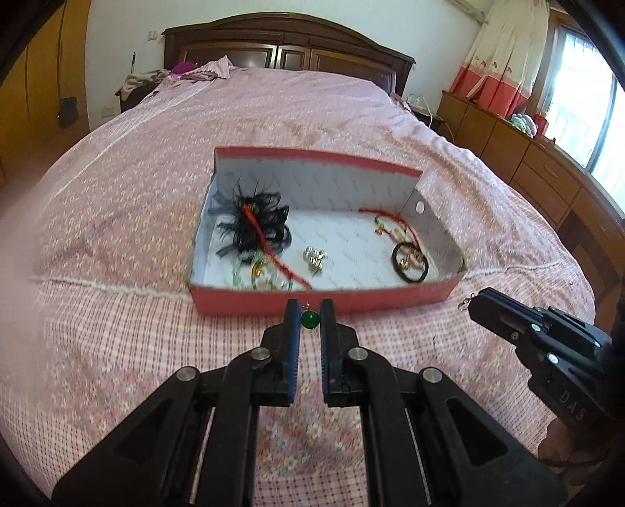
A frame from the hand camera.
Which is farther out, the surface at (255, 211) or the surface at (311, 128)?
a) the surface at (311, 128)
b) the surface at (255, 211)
a) the surface at (311, 128)
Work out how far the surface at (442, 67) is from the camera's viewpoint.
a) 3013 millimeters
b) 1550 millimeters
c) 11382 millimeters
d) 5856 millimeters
b) 1550 millimeters
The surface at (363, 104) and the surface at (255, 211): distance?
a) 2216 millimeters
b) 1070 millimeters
b) 1070 millimeters
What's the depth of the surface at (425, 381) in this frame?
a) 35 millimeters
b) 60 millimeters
b) 60 millimeters
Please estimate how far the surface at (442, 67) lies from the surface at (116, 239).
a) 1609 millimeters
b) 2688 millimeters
b) 2688 millimeters
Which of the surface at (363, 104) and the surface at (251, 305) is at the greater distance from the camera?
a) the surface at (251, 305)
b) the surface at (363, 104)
b) the surface at (363, 104)
